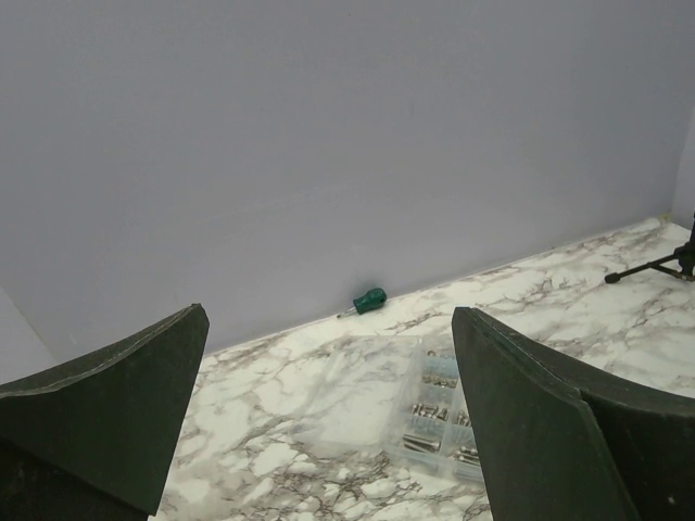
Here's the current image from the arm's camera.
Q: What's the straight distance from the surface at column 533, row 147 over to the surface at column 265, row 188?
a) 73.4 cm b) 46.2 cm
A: b
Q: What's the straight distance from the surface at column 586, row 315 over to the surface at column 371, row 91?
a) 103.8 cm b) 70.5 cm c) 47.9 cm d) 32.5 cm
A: c
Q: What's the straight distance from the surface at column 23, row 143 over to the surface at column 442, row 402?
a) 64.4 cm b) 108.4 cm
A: a
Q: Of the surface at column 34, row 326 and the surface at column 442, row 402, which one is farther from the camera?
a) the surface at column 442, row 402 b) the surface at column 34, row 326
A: b
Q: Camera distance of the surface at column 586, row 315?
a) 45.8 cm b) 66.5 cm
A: b
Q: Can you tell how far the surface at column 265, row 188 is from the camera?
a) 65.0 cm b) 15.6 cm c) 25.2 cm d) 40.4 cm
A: a
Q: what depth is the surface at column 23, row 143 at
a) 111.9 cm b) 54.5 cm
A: b
